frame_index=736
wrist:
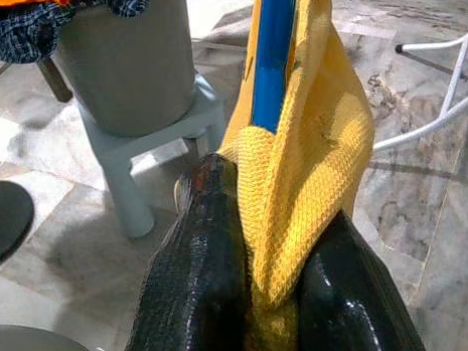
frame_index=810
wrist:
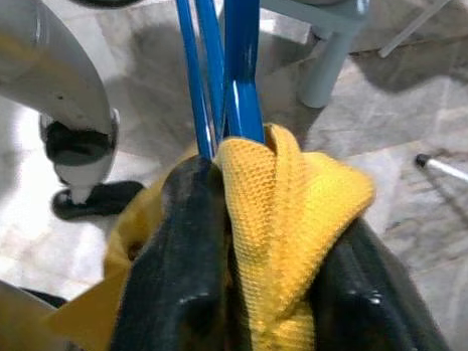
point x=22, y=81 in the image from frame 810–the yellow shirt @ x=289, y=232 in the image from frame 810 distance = 354 millimetres
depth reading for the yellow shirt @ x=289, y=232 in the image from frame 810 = 63 millimetres
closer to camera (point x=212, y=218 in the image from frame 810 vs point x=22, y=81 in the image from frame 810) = point x=212, y=218 in the image from frame 810
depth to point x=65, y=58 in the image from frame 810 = 363 millimetres
